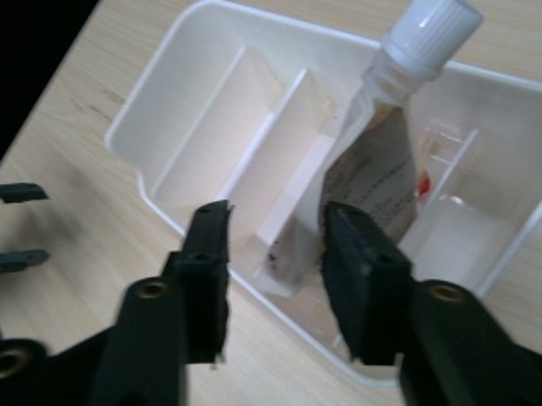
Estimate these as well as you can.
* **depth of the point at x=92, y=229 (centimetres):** 36.4
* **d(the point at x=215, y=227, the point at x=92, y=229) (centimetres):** 32.6
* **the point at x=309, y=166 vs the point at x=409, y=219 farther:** point at x=309, y=166
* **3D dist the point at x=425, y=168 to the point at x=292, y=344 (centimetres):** 14.3
